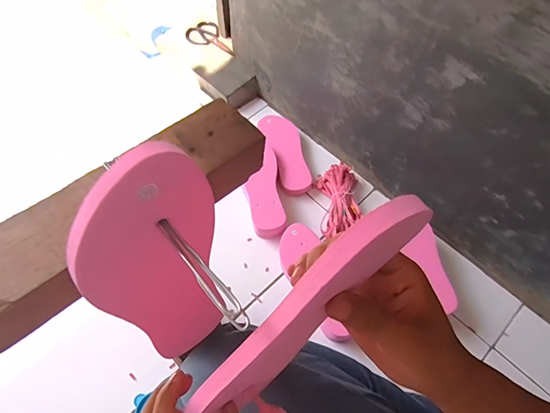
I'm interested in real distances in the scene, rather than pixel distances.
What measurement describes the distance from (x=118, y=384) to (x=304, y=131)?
0.747 metres

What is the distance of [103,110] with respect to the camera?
1.239 metres

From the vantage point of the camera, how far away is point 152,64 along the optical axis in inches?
44.69

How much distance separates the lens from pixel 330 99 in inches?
34.10

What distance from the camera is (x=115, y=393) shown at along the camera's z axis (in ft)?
2.545

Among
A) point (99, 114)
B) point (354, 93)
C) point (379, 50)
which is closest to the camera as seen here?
point (379, 50)

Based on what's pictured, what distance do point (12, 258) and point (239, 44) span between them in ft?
2.973

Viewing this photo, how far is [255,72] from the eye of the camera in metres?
1.020

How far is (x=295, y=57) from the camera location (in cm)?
87.1

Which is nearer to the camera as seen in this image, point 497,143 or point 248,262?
point 497,143

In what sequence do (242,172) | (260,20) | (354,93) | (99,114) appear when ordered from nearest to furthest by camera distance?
(242,172)
(354,93)
(260,20)
(99,114)

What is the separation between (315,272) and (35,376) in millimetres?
809

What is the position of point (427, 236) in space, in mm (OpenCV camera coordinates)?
(301, 59, 731)

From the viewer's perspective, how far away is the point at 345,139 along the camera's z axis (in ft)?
2.973

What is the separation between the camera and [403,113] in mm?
728

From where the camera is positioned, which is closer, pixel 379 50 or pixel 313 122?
pixel 379 50

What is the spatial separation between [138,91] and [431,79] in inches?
34.41

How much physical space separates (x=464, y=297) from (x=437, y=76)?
1.461ft

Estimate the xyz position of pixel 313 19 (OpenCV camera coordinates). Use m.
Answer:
(0.079, -0.381, 0.758)

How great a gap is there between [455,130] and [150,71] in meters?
0.893

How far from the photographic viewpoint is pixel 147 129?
3.875 feet

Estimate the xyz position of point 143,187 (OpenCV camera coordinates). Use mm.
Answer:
(-71, -10, 202)
